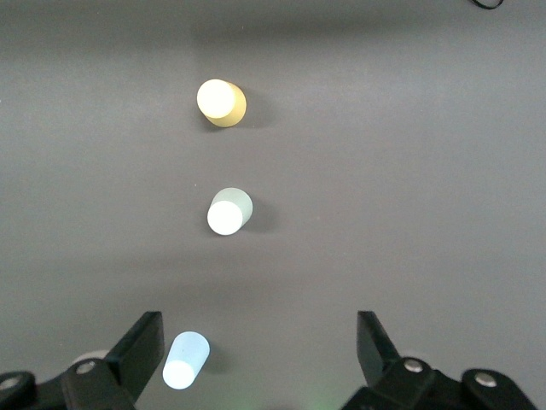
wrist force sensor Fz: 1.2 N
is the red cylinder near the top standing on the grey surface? It's on the grey surface, but it's yellow, not red.
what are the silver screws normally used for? fastening parts together
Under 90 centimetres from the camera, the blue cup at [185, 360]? Yes
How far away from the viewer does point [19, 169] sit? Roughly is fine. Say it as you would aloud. Sixty centimetres
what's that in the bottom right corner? a black gripper finger
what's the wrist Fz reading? 1.2 N
